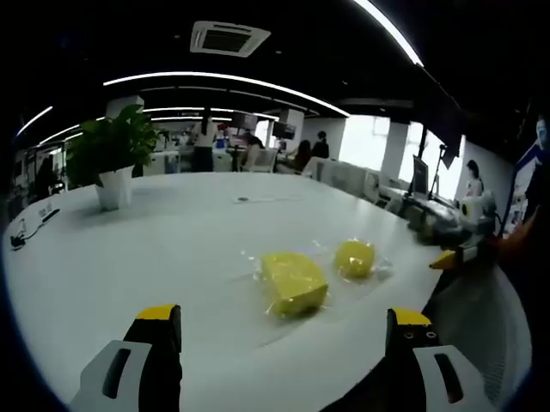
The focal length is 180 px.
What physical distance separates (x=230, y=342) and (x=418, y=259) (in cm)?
49.8

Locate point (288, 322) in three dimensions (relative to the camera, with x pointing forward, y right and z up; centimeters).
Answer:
(20.6, 0.5, -12.3)

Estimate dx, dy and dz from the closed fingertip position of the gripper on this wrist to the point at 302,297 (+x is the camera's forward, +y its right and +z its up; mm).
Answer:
(83, 24, -38)

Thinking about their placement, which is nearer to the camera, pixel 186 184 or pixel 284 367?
pixel 284 367

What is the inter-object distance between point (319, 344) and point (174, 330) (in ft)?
0.554

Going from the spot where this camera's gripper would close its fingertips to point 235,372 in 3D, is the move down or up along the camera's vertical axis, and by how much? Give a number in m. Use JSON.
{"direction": "down", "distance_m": 0.097}

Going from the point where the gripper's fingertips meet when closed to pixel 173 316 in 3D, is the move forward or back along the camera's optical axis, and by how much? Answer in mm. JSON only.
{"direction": "back", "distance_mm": 44}

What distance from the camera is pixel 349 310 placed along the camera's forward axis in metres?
0.235

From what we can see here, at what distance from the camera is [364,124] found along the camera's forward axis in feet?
14.872

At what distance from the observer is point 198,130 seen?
89.38 inches

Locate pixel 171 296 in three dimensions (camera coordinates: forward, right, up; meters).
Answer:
(0.200, -0.155, -0.099)

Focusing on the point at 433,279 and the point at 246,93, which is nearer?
the point at 433,279

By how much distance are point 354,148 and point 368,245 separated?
18.308ft

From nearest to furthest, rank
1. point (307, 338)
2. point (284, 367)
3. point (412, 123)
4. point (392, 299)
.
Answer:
point (284, 367) < point (307, 338) < point (392, 299) < point (412, 123)

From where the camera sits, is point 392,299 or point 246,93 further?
point 246,93

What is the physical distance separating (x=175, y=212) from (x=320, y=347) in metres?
0.470

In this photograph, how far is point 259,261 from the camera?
31.8cm

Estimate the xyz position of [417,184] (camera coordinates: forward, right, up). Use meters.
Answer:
(0.799, 0.738, 0.224)

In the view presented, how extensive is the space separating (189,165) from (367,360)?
3221mm

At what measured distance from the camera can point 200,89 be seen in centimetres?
366.2

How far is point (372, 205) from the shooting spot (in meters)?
0.896

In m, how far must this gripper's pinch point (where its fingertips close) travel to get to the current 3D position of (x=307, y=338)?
0.110

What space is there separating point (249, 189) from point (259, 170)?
2252 millimetres

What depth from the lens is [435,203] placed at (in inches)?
33.58

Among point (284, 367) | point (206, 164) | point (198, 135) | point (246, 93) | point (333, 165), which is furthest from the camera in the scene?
point (246, 93)

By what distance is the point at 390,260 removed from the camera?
0.386 metres

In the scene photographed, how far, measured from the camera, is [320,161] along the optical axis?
1.300m
